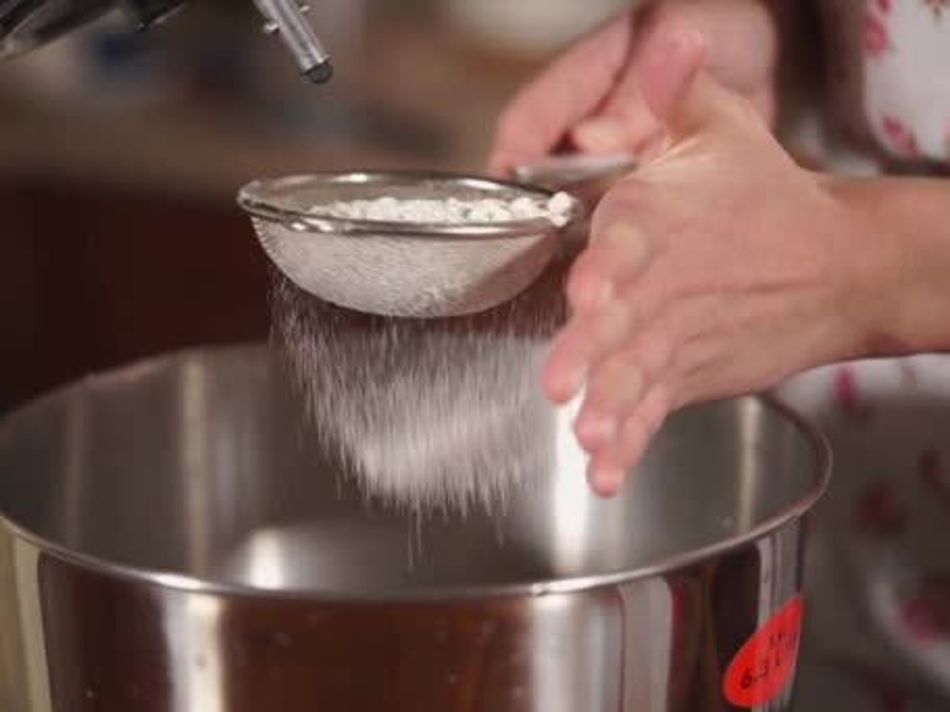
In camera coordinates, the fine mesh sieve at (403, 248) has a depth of 84.3 centimetres.
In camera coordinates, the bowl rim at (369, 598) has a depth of 72.6 centimetres.
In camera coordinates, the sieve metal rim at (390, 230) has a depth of 83.2 centimetres.
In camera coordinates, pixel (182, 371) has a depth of 97.9 centimetres.
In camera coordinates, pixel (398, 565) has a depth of 100.9 centimetres.
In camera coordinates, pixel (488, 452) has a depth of 93.2 centimetres.
